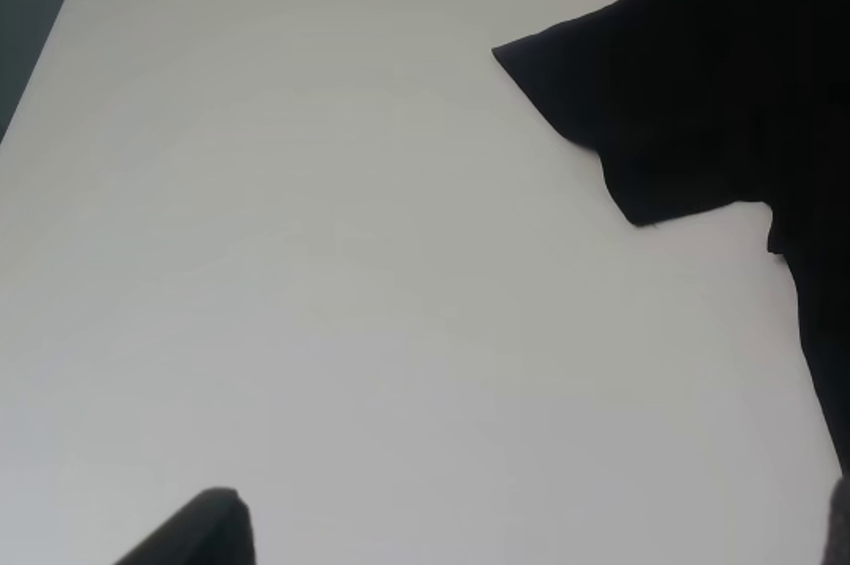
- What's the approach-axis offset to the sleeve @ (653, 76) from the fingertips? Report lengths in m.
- Still 0.436 m.
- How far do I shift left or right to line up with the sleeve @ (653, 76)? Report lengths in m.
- Close to 0.083 m right.
